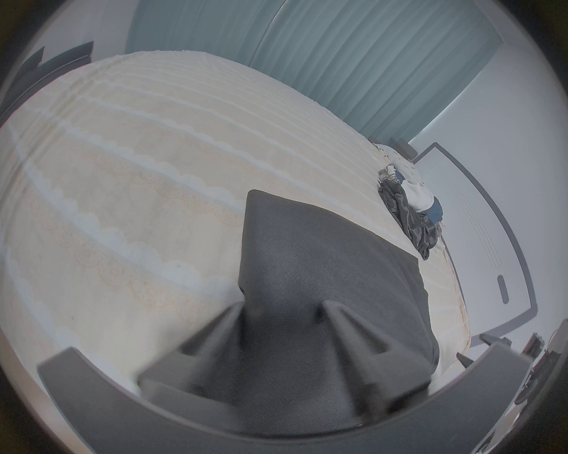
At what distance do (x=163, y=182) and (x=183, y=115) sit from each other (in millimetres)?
138

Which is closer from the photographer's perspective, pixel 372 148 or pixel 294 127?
pixel 294 127

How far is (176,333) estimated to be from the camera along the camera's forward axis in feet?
0.219

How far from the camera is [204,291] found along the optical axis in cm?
8.9

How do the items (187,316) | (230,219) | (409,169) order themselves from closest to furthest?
(187,316) < (230,219) < (409,169)

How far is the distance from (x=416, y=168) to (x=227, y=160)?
1.569 meters

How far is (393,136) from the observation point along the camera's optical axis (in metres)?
1.266

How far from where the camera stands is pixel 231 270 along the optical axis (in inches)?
4.16

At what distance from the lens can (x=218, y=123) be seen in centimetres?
18.9

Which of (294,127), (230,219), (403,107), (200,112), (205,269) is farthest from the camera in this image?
(403,107)

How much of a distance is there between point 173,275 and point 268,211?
96 millimetres

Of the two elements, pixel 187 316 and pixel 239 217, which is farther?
pixel 239 217

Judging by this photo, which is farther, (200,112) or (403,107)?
(403,107)

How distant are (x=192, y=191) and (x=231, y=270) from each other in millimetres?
76

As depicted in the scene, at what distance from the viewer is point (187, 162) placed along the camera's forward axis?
0.132m

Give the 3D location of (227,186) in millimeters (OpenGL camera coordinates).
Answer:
(-54, 40, -142)

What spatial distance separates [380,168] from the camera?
0.620 meters

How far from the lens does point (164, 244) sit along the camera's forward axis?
0.294ft

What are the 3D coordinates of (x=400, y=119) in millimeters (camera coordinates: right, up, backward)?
(1173, 1071, -1096)

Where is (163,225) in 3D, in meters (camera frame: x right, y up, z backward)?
(-0.088, 0.001, -0.095)

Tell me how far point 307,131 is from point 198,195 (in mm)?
342

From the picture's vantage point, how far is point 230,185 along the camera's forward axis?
0.145m

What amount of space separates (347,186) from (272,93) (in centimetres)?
47.0
